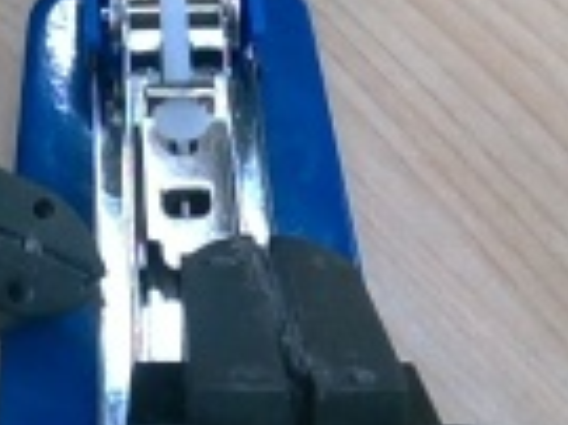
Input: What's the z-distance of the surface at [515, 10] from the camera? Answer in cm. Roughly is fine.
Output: Close to 18cm.
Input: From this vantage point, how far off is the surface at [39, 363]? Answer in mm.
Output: The camera is 125mm from the surface at [39, 363].
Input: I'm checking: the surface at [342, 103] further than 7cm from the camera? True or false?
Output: True.
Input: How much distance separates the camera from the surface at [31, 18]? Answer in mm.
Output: 154mm from the camera.
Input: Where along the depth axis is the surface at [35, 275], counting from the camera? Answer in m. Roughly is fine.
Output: It's roughly 0.11m from the lens.
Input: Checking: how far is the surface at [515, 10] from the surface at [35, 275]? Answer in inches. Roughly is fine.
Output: I get 4in.
